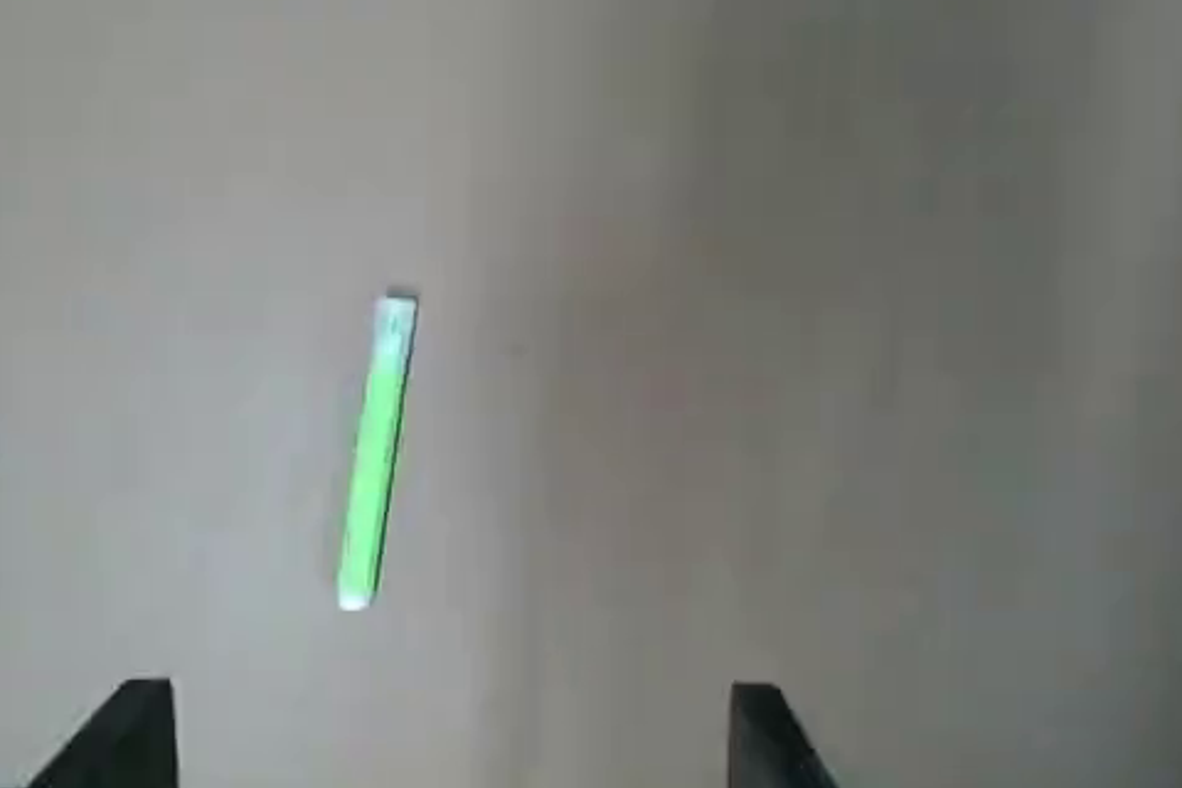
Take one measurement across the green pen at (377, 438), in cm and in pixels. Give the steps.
Physical size ≈ 13.5 cm
Endpoints: (353, 608), (398, 293)
Size in pixels = √((398 - 353)² + (608 - 293)²) = 318 px
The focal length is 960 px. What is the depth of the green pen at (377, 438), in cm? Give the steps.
Depth = focal length · physical size / size in pixels = 960 · 13.5 / 318 = 40.8 cm
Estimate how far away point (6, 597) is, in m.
0.408
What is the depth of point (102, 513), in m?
0.403
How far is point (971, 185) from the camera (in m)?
0.385
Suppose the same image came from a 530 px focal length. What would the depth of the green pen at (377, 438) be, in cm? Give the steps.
Depth = focal length · physical size / size in pixels = 530 · 13.5 / 318 = 22.5 cm
